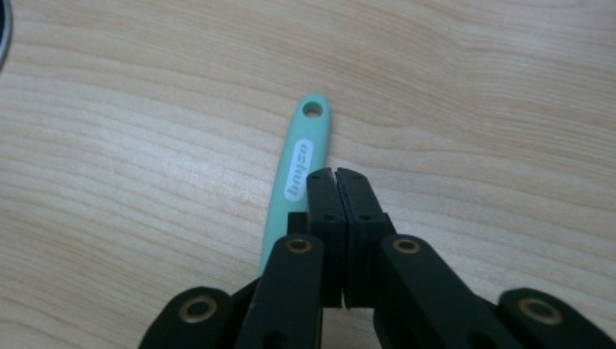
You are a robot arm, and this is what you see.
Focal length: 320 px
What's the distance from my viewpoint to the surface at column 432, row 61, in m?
about 0.141 meters
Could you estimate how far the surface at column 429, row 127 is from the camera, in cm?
about 13.1 centimeters
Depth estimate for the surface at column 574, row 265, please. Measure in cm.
about 11.2 centimeters
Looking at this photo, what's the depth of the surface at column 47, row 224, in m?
about 0.121 meters
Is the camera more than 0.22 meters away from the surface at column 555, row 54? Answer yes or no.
no
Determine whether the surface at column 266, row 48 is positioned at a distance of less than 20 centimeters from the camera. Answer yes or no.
yes
